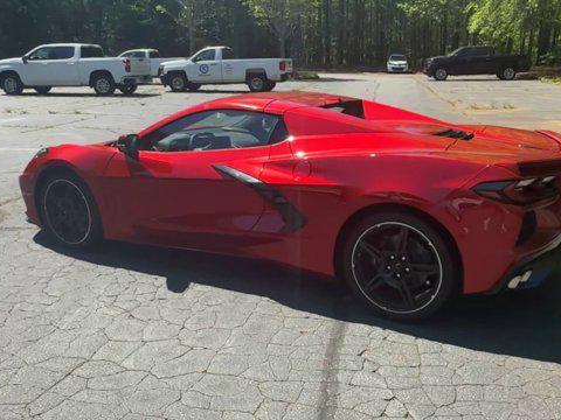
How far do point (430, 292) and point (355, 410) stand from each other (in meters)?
1.06

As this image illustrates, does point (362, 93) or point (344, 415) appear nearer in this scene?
point (344, 415)

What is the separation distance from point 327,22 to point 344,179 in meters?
54.4

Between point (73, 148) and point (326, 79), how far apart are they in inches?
1188

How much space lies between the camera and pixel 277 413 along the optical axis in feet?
9.55

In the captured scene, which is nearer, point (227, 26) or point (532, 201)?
point (532, 201)

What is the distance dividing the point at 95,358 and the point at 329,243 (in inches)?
61.9

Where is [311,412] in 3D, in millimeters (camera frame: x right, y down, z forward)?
(149, 973, 2902)

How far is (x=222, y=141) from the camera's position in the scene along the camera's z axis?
453cm

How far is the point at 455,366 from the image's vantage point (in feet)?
10.8

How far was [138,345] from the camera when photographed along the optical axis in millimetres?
3615

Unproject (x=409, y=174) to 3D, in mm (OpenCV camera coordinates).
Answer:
(769, -212, 3576)

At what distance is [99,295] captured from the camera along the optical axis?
4.37 m

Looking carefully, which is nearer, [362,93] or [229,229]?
[229,229]

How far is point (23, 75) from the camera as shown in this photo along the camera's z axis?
2369cm

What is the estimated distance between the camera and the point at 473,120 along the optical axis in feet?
46.9

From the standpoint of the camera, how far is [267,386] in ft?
10.3

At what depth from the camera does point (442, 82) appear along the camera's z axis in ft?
105

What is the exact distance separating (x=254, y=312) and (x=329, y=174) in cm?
105

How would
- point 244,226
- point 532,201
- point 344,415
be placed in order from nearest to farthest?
1. point 344,415
2. point 532,201
3. point 244,226

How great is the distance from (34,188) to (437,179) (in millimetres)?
3613

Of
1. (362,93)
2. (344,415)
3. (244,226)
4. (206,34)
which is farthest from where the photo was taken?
(206,34)

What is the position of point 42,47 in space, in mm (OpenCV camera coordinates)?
(-9105, -6252, 23668)
